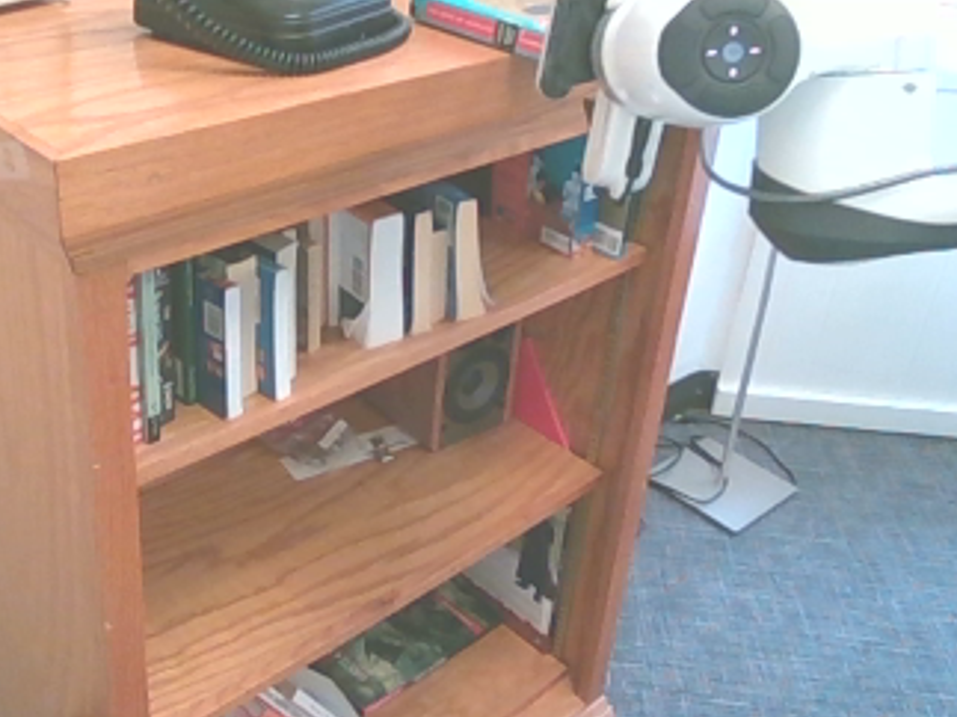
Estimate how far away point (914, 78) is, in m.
0.65
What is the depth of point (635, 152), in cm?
78.5
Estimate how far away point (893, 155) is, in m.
0.65
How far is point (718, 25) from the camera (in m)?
0.61
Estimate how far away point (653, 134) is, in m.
0.80
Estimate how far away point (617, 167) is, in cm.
80.5
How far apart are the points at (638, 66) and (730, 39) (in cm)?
5.6
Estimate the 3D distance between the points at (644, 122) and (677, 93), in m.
0.15
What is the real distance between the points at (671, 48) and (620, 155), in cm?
18.1
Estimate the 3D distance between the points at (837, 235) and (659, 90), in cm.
13.5
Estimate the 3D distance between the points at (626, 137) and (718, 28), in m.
0.19
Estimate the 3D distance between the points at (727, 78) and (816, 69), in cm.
5.2
